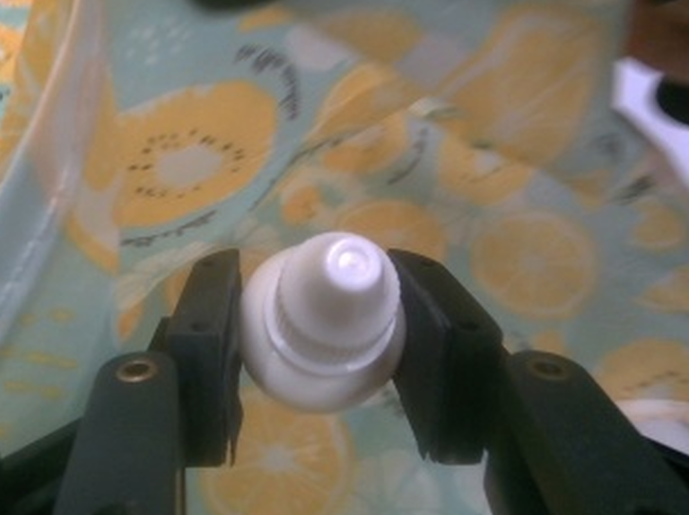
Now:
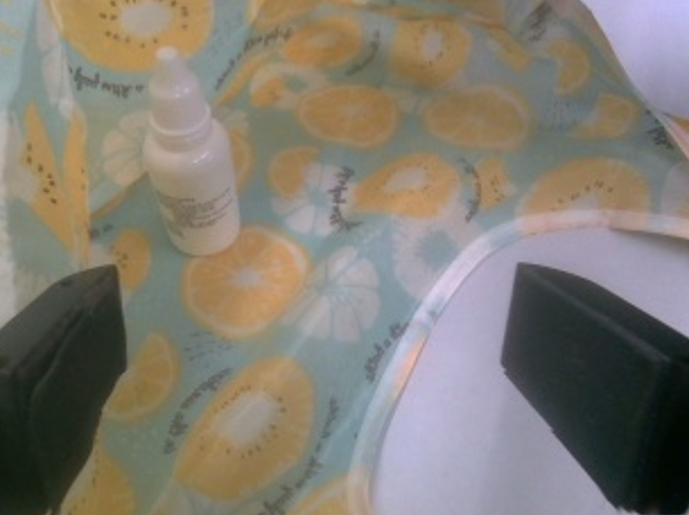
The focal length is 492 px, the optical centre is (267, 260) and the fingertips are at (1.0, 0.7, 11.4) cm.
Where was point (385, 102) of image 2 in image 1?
[431, 229]
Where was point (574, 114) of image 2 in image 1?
[648, 269]
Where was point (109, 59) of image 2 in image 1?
[138, 218]
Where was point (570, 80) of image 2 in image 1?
[651, 237]
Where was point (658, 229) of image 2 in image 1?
out of view
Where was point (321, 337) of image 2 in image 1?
out of view
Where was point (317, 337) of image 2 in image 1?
out of view
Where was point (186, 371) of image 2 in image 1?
out of view
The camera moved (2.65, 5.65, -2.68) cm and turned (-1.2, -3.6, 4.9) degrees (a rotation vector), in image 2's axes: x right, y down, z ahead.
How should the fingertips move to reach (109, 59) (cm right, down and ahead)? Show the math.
Same point in image 1: (138, 218)
Lens distortion: small
With the camera's turn undone = (138, 218) rotated by (1.2, 3.6, -4.9) degrees = (167, 218)
Disparity in y = 218 - 59 = 159 px
Pixels from centre = 218 - 260 = -42 px
Depth = (focal length * move down - pixels from centre * move ahead) / disparity = (492 * 5.65 - (-42) * (-2.68)) / 159 = (2779.8 - 112.56) / 159 = 2667.24 / 159 = 16.8 cm
Right of the camera = (x - centre x) * depth / focal length = (109 - 267) * 16.8 / 492 = -5.4 cm
Down from the camera = (y - centre y) * depth / focal length = (59 - 260) * 16.8 / 492 = -6.9 cm
From the fingertips = (right, down, depth) - fingertips = (-5.4, -6.9, 16.8) - (1.0, 0.7, 11.4) = (-6.4, -7.6, 5.4) cm
Between the fingers? no
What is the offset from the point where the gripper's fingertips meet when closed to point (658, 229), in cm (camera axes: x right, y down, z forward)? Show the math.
Same point in image 1: out of view, so can't triangulate
Estimated depth ~ 19.1 cm
Right of the camera ~ 15.4 cm
Down from the camera ~ -1.2 cm
From the fingertips = (right, down, depth) - fingertips = (15.4, -1.2, 19.1) - (1.0, 0.7, 11.4) = (14.4, -1.9, 7.7) cm
Between the fingers? no
